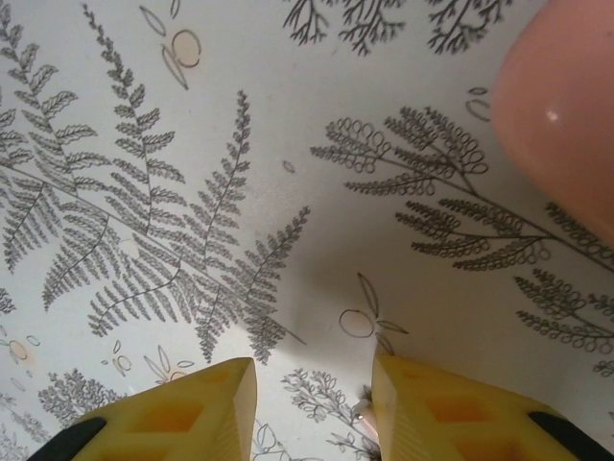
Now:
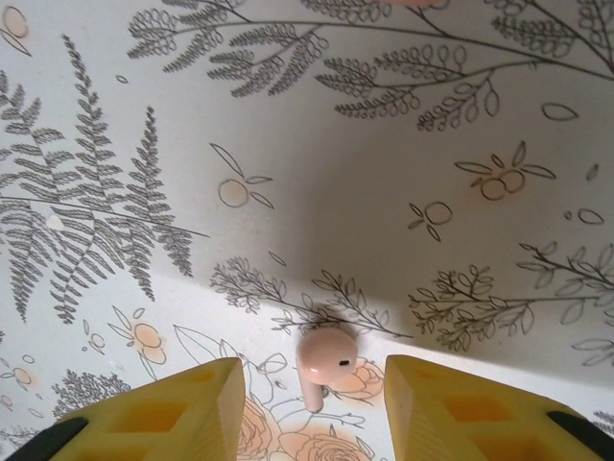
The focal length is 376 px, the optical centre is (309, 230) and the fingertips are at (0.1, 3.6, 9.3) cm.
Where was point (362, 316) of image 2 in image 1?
out of view
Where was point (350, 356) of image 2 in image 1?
out of view
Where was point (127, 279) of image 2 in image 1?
[188, 333]
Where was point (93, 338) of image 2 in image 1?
[120, 359]
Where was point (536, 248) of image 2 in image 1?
out of view
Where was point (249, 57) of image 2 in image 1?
[454, 224]
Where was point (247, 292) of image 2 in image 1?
[319, 403]
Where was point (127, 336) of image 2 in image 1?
[160, 375]
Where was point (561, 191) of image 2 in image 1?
out of view
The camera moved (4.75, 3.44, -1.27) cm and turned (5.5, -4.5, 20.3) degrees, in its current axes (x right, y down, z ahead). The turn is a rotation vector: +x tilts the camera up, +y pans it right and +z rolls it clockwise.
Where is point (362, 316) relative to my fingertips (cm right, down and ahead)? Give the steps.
Match in image 1: out of view, so can't triangulate
Depth ≈ 10.4 cm
Right of the camera = (x - centre x) × depth / focal length = (362 - 309) × 10.4 / 376 = 1.5 cm
Down from the camera = (y - centre y) × depth / focal length = (316 - 230) × 10.4 / 376 = 2.4 cm
Offset = (right, down, depth) - fingertips = (1.5, 2.4, 10.4) - (0.1, 3.6, 9.3) = (1.4, -1.2, 1.1) cm
Is that point where the fingertips would close? maybe
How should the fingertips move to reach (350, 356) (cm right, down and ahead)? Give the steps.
Match in image 1: out of view, so can't triangulate
Depth ≈ 10.4 cm
Right of the camera = (x - centre x) × depth / focal length = (350 - 309) × 10.4 / 376 = 1.1 cm
Down from the camera = (y - centre y) × depth / focal length = (356 - 230) × 10.4 / 376 = 3.5 cm
Offset = (right, down, depth) - fingertips = (1.1, 3.5, 10.4) - (0.1, 3.6, 9.3) = (1.0, -0.1, 1.1) cm
Is that point where the fingertips would close? maybe
